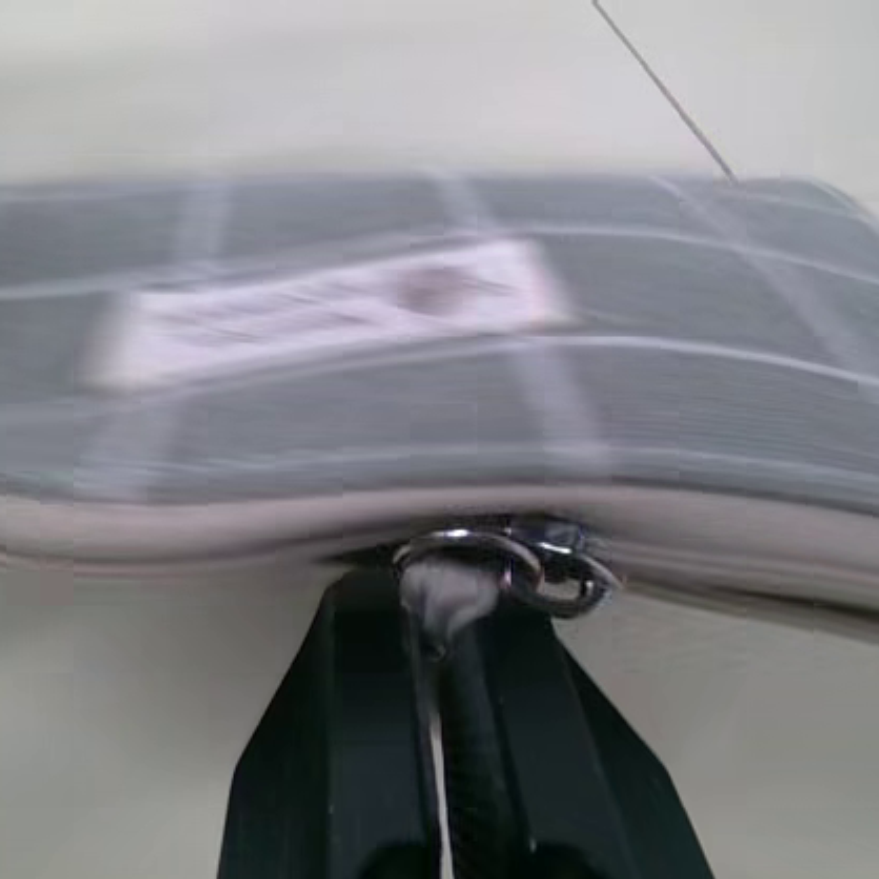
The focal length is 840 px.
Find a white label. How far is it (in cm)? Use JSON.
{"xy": [491, 284], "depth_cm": 10.0}
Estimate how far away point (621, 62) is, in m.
0.228
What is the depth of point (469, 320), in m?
0.094
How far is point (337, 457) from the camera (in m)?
0.079
